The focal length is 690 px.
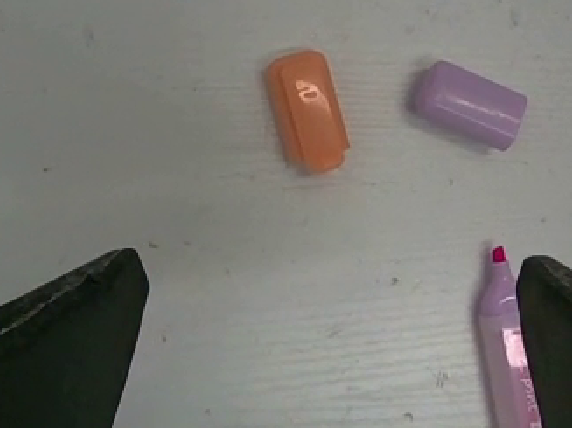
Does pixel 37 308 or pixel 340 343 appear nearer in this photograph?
pixel 37 308

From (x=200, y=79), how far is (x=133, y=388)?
12.0 cm

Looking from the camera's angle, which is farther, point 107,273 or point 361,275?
point 361,275

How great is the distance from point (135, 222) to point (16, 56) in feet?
0.24

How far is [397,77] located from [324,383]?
0.409 feet

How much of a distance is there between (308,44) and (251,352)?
4.78 inches

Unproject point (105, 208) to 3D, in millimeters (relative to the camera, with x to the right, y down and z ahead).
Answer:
(-66, -2, 264)

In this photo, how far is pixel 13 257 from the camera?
0.26m

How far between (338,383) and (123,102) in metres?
0.14

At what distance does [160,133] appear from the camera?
10.38 inches

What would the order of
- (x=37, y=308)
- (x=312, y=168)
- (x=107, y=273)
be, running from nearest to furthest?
1. (x=37, y=308)
2. (x=107, y=273)
3. (x=312, y=168)

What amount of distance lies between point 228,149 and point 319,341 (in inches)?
3.26

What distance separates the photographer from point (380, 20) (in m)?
0.27

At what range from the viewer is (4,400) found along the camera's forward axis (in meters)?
0.10

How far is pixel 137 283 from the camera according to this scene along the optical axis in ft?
0.51

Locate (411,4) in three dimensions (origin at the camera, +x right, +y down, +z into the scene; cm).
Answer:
(5.0, -8.4, 26.8)

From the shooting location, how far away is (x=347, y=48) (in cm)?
26.7

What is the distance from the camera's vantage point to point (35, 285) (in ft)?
0.86

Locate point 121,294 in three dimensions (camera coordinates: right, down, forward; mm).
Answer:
(-33, 16, 143)

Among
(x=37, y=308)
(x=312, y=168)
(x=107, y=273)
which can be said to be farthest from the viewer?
(x=312, y=168)

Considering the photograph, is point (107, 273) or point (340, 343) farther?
point (340, 343)

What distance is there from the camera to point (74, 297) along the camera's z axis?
4.75 inches

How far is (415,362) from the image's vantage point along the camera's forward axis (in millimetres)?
275
